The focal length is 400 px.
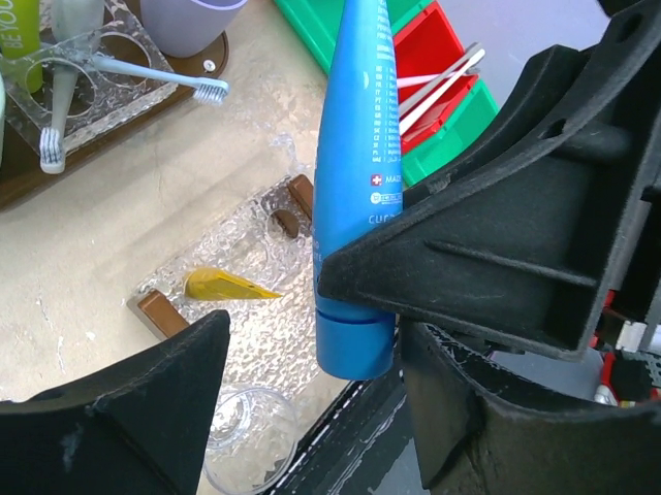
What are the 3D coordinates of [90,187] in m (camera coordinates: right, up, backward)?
(-0.219, 0.057, -0.355)

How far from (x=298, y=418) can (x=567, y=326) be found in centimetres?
38.7

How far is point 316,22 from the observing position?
0.46m

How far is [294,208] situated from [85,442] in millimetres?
339

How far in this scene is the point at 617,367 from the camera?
32.66 inches

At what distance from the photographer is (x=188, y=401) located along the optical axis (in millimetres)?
104

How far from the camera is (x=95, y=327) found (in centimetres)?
34.8

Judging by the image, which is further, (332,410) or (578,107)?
(332,410)

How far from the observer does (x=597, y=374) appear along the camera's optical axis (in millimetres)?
818

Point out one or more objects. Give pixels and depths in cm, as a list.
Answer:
- lilac cup (186, 15): 30.8 cm
- toothbrush (155, 77): 28.3 cm

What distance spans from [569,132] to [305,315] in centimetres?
38.5

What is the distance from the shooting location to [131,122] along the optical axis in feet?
1.16

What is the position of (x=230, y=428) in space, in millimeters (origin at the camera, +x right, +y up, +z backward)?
(-106, -180, -405)

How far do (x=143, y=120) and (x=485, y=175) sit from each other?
34.7 centimetres

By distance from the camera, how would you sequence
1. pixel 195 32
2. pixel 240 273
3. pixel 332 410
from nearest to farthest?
pixel 195 32
pixel 240 273
pixel 332 410

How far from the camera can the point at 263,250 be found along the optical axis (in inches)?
17.44

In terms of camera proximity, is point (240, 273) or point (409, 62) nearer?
point (240, 273)

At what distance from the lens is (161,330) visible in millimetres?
307
